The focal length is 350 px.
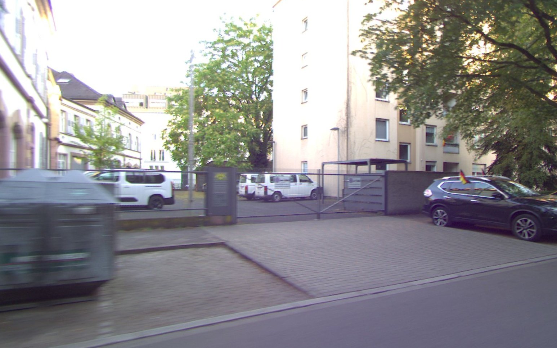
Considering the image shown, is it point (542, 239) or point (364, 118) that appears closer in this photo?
point (542, 239)

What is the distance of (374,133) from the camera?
2525cm

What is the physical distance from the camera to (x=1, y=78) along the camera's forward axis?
35.8 ft

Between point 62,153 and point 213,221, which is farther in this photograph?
point 62,153

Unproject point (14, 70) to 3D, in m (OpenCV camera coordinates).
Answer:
(-9.03, -3.41, 12.67)

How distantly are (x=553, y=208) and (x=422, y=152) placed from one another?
18.8 metres

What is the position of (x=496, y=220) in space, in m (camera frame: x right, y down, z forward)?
(6.36, 1.31, 9.98)

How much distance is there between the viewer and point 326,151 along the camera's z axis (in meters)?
25.5

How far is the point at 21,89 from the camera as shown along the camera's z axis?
13.3 meters

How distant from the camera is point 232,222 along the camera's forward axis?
10971mm

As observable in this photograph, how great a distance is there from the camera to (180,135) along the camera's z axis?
35313mm

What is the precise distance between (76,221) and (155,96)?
64510mm

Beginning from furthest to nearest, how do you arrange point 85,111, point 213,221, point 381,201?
point 85,111
point 381,201
point 213,221

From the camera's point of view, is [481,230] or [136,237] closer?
[136,237]

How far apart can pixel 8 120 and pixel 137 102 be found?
201 feet

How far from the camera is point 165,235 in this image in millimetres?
8779

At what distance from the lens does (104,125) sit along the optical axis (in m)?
33.2

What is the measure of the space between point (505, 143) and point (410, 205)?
15320mm

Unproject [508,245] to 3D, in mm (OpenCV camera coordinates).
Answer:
(5436, 1621, 8084)

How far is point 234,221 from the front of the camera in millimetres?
11204

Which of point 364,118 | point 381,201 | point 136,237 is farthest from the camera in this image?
point 364,118

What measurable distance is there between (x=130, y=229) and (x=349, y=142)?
674 inches

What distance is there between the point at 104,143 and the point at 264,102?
15724 mm
